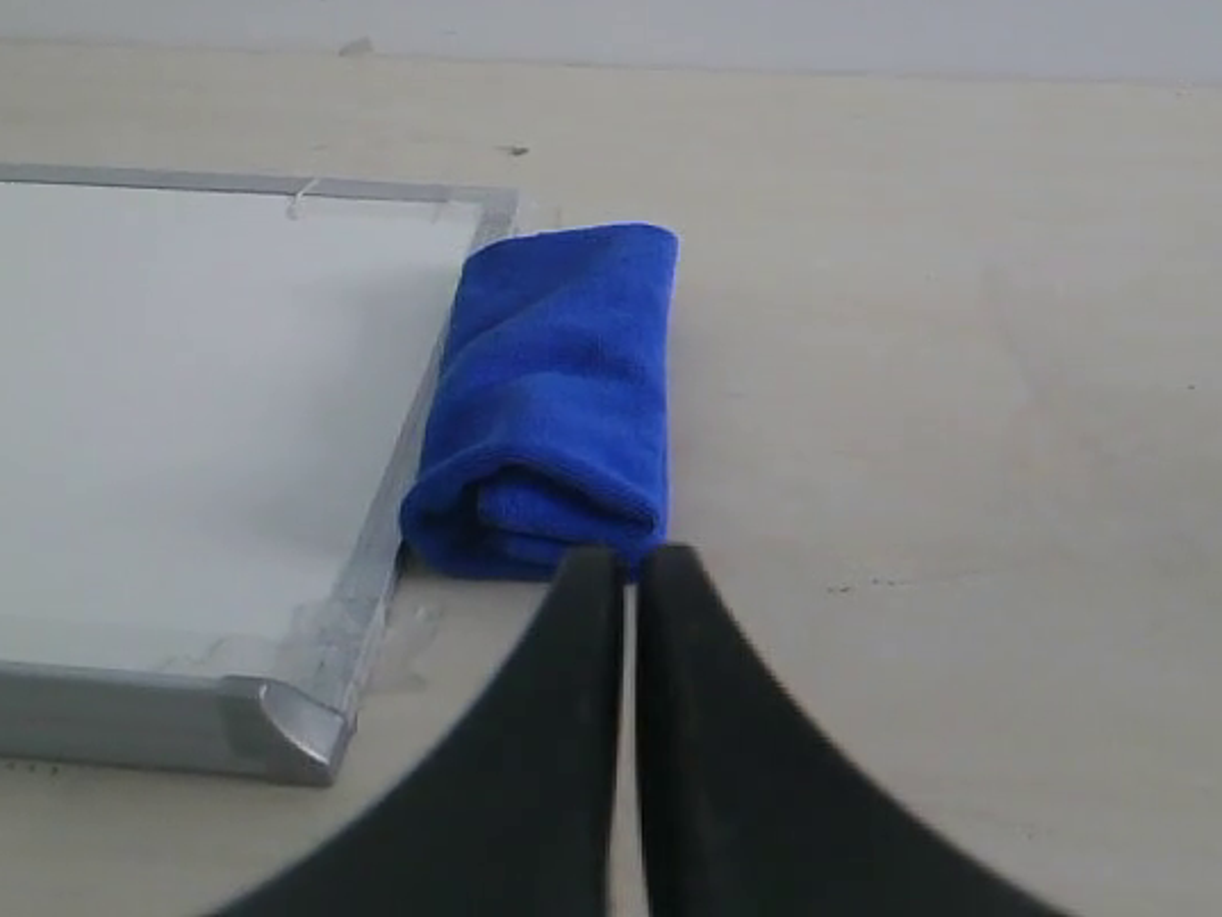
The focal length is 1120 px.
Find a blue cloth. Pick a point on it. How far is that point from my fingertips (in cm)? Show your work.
Where the fingertips would meet: pixel (640, 621), depth ≈ 12.0 cm
Blue cloth: pixel (545, 451), depth ≈ 33.3 cm
Ahead = object depth − fingertip depth = 33.3 − 12.0 = 21.3 cm
Right of the fingertips ≈ -2.9 cm
Down from the fingertips ≈ 0.6 cm
Distance = √(ahead² + right² + down²) = √(21.3² + (-2.9)² + 0.6²) = 21.5 cm
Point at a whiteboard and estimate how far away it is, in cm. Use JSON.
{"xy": [176, 369], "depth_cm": 43.1}
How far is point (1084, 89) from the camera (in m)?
0.660
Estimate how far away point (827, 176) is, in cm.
57.0
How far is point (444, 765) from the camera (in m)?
0.082
